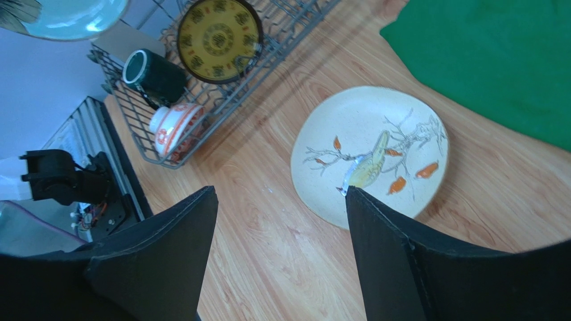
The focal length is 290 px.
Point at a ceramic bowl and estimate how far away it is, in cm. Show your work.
Location: (173, 121)
Edges: (172, 160), (178, 104)
Size in the image = √((178 − 172)² + (160 − 104)²) = 56 px
Physical size ≈ 9.0 cm
Distance = focal length × physical size ÷ size in the image = 290 × 9.0 ÷ 56 = 46.6 cm
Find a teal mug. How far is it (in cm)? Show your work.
Location: (153, 76)
Edges: (141, 95), (167, 60)
Size in the image = √((167 − 141)² + (95 − 60)²) = 44 px
Physical size ≈ 8.6 cm
Distance = focal length × physical size ÷ size in the image = 290 × 8.6 ÷ 44 = 56.7 cm
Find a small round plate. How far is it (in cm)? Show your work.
Location: (371, 145)
Edges: (290, 168), (448, 141)
Size in the image = √((448 − 290)² + (168 − 141)²) = 160 px
Physical size ≈ 20.2 cm
Distance = focal length × physical size ÷ size in the image = 290 × 20.2 ÷ 160 = 36.6 cm
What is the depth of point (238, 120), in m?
0.519
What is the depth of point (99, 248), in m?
0.072
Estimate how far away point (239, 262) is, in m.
0.438
